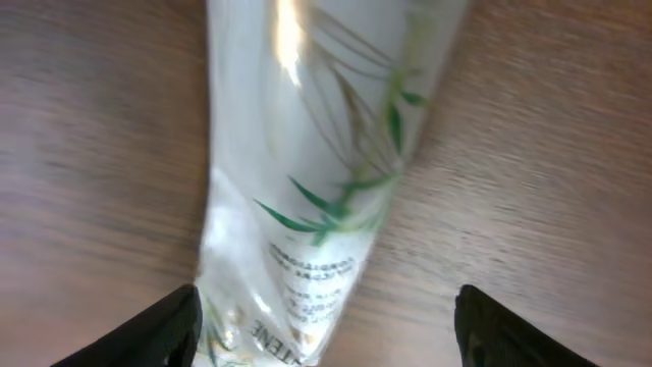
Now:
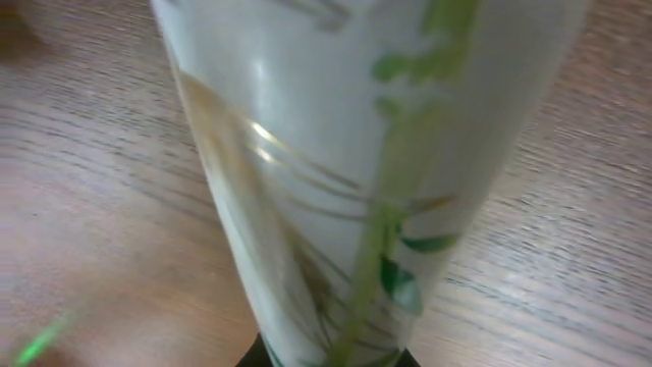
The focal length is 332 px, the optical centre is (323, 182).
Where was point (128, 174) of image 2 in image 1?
out of view
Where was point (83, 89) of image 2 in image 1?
out of view
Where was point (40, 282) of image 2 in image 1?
out of view
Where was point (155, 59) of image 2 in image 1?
out of view
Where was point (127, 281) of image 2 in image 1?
out of view
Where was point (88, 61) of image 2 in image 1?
out of view
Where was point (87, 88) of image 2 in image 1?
out of view
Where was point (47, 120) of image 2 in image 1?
out of view
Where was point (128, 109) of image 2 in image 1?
out of view
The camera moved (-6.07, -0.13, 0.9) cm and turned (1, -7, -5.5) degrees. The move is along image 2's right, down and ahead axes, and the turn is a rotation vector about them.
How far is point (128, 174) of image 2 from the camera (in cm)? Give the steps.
Match in image 1: out of view, so can't triangulate
Depth ≈ 15.5 cm
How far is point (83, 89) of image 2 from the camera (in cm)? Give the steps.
Match in image 1: out of view, so can't triangulate
Depth ≈ 13.8 cm
